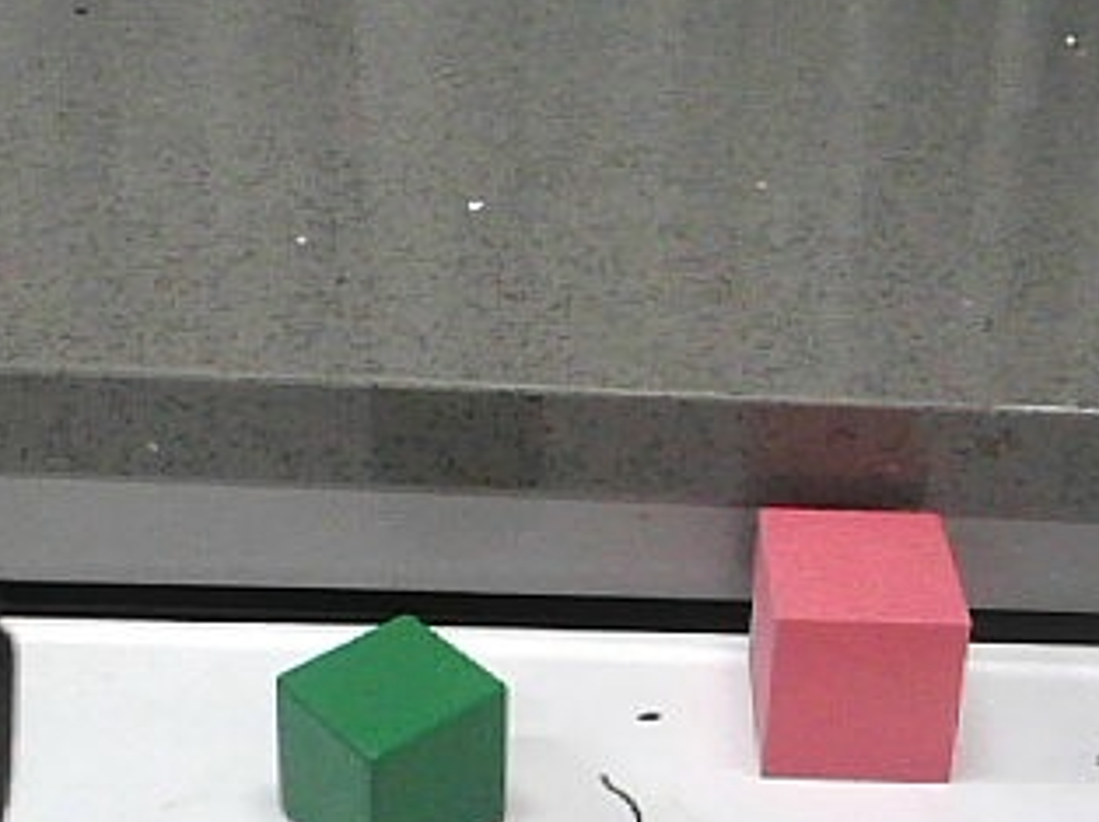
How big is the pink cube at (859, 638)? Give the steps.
Actual size ≈ 8.2 cm
Edges: (854, 778), (865, 513)
Size in pixels = √((865 − 854)² + (778 − 513)²) = 265 px
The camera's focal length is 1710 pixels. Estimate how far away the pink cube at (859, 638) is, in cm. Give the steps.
Distance from the camera = focal length × actual size / size in pixels = 1710 × 8.2 / 265 = 52.9 cm
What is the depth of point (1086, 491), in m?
0.57
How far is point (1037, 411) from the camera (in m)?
0.56
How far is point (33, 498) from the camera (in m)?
0.58
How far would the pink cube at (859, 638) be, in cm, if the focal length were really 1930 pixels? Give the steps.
Distance from the camera = focal length × actual size / size in pixels = 1930 × 8.2 / 265 = 59.7 cm
